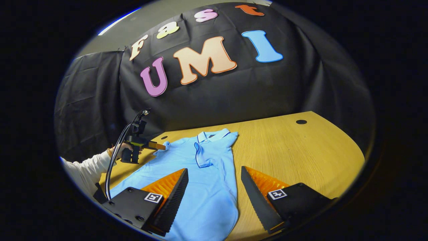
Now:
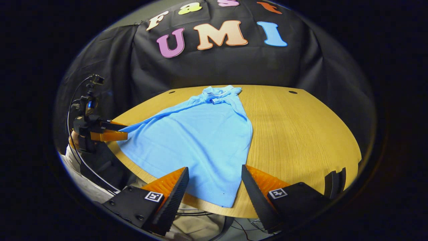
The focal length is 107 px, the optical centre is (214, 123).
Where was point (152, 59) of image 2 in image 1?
[140, 98]
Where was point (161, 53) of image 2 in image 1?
[147, 90]
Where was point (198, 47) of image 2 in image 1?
[182, 82]
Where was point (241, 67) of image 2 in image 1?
[235, 99]
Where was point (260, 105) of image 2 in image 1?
[262, 167]
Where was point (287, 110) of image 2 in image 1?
[298, 168]
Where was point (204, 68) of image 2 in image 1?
[194, 107]
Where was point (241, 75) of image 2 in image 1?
[237, 109]
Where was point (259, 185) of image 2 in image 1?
on the gripper
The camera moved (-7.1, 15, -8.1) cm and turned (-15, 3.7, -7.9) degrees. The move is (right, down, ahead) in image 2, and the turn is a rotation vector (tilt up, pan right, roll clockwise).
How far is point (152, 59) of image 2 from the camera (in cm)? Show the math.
In image 1: (140, 98)
Lens distortion: too large to triangulate
Estimated depth ≈ 68.4 cm
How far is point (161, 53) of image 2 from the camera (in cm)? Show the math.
In image 1: (147, 90)
Lens distortion: too large to triangulate
Estimated depth ≈ 63.5 cm
